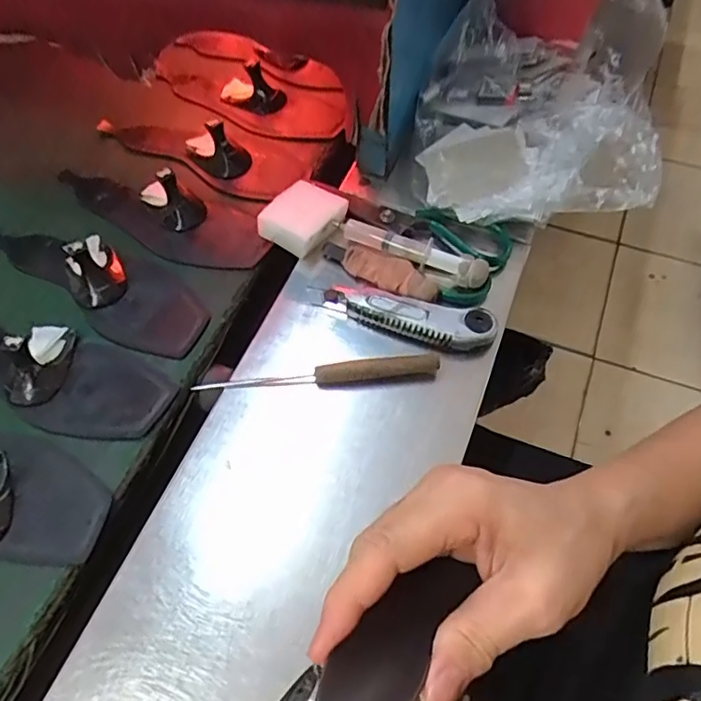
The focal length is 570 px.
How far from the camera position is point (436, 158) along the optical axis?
56.8 centimetres

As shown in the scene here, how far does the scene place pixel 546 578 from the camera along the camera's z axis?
0.23m

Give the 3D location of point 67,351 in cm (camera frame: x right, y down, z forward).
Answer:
(-25.0, 0.1, 50.7)

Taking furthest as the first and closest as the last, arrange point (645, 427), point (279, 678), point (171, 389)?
1. point (645, 427)
2. point (171, 389)
3. point (279, 678)

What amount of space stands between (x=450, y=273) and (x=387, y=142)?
0.16 meters

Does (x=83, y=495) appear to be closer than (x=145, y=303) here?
Yes

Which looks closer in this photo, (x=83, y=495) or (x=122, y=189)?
(x=83, y=495)

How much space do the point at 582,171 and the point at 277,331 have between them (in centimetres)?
32.5

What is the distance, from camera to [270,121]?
703 mm

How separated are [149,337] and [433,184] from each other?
306 mm

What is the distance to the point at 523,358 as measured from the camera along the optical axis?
88.1cm

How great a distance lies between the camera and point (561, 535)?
23.6cm

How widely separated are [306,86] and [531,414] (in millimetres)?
1026

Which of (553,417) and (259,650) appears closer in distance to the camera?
(259,650)

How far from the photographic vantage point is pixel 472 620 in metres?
0.22

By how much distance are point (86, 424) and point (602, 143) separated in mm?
526

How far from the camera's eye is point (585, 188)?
53.8 centimetres

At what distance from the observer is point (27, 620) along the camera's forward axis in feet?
1.30

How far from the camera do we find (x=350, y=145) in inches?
23.13

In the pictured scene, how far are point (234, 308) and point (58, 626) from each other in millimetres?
286

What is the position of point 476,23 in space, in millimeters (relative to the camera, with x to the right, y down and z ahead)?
(137, -356, 624)

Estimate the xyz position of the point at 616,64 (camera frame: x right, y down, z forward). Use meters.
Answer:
(0.298, -0.321, 0.642)

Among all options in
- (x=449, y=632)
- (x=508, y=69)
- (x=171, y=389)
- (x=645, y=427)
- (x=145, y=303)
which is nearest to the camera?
(x=449, y=632)
